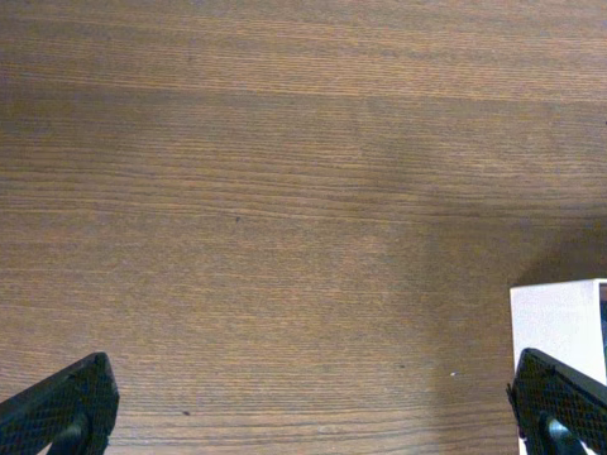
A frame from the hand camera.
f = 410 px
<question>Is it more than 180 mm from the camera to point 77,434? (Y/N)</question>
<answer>N</answer>
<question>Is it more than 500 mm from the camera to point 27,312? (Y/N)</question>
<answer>N</answer>
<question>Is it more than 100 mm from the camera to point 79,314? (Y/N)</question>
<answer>Y</answer>
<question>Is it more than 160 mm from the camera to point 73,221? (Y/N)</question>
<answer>Y</answer>
